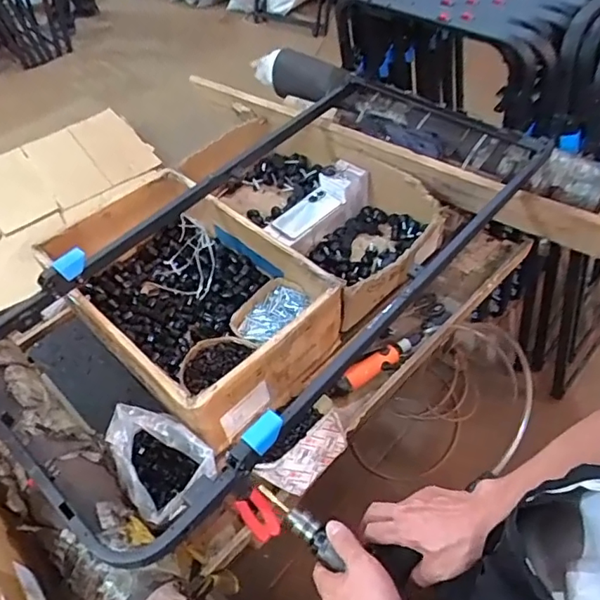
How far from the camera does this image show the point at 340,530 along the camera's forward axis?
642 millimetres

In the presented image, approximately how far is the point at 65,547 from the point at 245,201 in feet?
3.02

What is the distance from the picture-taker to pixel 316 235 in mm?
1218

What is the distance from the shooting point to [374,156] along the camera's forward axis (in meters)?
1.23

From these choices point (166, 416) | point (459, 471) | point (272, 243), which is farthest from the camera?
point (459, 471)

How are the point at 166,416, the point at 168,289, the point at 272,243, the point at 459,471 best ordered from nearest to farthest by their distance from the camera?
the point at 166,416 < the point at 272,243 < the point at 168,289 < the point at 459,471

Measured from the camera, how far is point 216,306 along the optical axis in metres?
1.12

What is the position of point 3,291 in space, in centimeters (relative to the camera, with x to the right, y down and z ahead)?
(-127.0, -3.8, 228.9)

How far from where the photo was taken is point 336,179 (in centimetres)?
124.5

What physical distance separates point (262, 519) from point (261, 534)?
0.104ft

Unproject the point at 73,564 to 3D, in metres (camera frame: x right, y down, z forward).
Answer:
(-0.287, 0.335, 0.675)

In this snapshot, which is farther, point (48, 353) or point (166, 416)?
point (48, 353)

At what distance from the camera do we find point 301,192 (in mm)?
1362

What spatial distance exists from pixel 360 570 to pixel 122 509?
33.5 cm

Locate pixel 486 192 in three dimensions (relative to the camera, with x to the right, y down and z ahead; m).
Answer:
(0.397, -0.230, 1.137)

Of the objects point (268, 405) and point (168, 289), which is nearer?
point (268, 405)

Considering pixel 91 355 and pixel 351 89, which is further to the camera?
pixel 351 89

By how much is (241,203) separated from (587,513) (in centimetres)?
111.2

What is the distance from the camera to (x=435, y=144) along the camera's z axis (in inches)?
46.07

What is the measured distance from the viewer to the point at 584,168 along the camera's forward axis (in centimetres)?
102.2

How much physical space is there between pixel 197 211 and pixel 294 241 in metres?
0.23

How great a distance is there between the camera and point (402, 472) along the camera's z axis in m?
1.60

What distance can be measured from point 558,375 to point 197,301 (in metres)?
1.24
